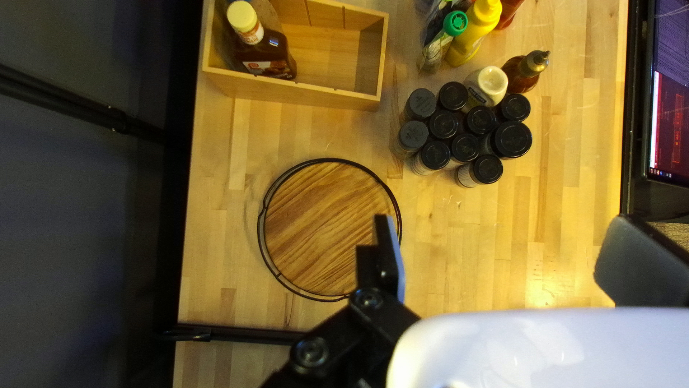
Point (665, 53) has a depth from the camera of 66.3 cm.
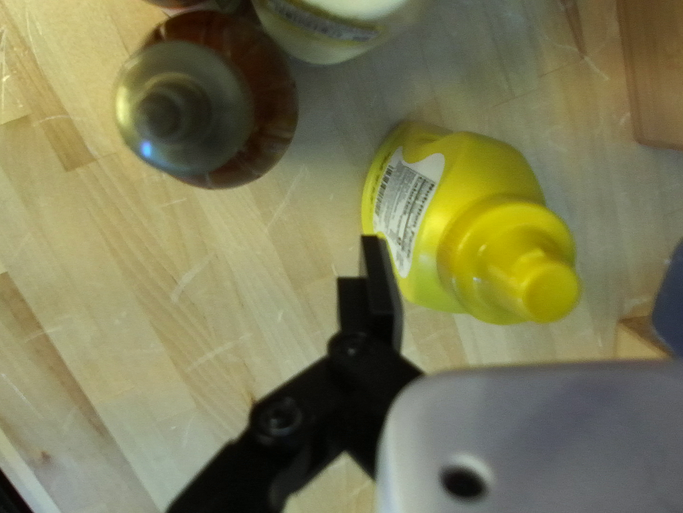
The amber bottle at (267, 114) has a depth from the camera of 15.0 cm.
